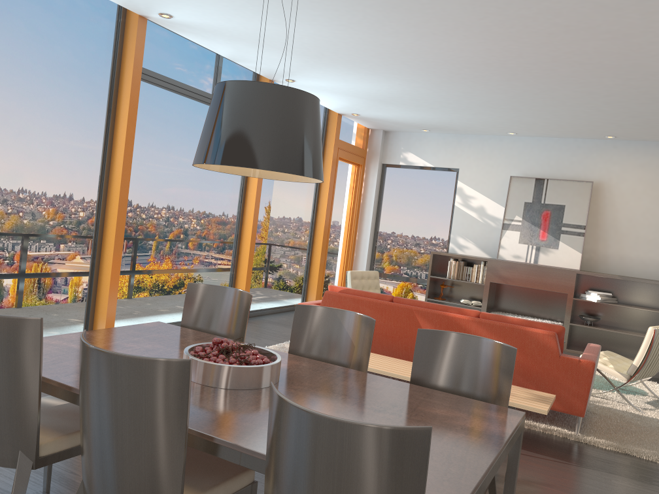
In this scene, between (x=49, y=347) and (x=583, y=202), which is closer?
(x=49, y=347)

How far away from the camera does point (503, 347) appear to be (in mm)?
2712

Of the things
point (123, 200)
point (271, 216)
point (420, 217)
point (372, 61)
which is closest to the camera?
point (123, 200)

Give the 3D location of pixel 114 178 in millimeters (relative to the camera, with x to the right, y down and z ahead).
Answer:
(-2055, -658, 5528)

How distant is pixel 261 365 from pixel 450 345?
988mm

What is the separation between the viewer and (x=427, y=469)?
4.71ft

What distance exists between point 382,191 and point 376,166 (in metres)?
0.46

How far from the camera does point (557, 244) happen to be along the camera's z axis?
28.4ft

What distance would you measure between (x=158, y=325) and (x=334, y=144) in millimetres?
6215

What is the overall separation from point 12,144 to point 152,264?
1.98 m

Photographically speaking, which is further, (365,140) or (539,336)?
(365,140)

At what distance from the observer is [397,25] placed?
4.87 meters

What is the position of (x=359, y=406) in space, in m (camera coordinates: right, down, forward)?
(0.12, 0.64, 2.34)

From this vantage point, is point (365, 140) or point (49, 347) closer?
point (49, 347)

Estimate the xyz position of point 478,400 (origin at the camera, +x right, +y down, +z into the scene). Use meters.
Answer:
(0.71, 0.73, 2.76)

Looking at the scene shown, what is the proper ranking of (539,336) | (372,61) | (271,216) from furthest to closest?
(271,216), (372,61), (539,336)

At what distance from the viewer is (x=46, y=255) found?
5113mm

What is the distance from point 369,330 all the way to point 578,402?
2325 mm

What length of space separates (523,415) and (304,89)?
6095mm

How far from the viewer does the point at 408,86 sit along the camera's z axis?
690 cm

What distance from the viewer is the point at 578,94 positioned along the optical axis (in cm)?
634

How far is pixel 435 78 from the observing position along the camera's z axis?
252 inches

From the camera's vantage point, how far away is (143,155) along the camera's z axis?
5946mm
